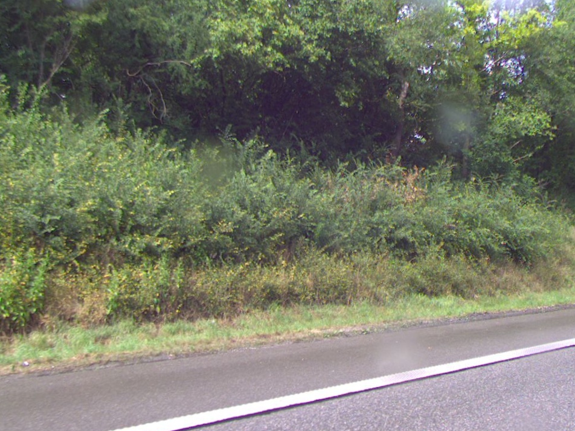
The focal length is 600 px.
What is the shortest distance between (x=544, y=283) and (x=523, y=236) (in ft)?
6.24

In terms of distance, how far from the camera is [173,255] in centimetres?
1313

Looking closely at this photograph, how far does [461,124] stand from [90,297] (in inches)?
834

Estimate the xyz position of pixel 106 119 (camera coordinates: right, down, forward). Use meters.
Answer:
(-5.26, -2.67, 17.43)

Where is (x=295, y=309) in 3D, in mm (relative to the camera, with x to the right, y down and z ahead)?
(185, 2130, 13941)

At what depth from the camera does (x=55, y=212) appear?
1169 cm

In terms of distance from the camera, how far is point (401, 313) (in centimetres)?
1538

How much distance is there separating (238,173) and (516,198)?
1226 cm

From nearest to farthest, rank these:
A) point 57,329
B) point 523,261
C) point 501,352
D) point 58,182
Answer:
point 501,352, point 57,329, point 58,182, point 523,261

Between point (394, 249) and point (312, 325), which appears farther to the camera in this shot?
point (394, 249)

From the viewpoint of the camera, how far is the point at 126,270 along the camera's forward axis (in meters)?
11.7

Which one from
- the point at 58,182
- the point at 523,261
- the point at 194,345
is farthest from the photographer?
the point at 523,261

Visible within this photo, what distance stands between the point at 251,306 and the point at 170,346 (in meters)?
4.02

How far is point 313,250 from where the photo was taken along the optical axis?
50.6ft

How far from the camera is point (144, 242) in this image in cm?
1221

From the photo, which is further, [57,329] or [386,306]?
[386,306]

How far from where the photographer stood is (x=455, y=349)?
8957 millimetres

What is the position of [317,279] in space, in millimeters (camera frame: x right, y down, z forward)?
(750, 1566, 15017)

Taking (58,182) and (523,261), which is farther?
(523,261)

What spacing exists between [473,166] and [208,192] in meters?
16.7

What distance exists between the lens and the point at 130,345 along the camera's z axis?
30.1 feet

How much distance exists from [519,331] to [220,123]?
1218 centimetres

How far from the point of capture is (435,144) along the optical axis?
26.4m
